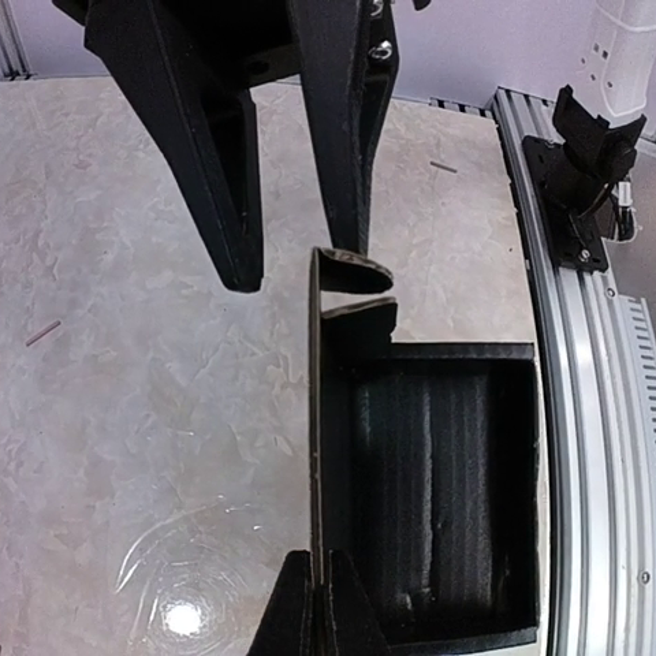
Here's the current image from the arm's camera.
the silver metal rail at (615, 567) lateral position vs fingertips (centimetres): 24.7 to the right
fingertip plane to the silver metal rail at (615, 567) (centimetres): 12.3
